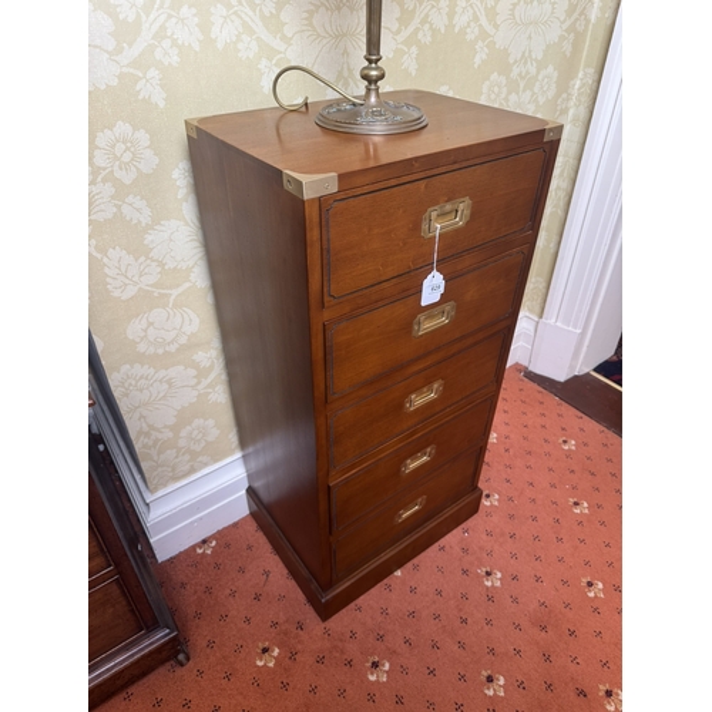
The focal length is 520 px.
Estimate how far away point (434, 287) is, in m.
0.936
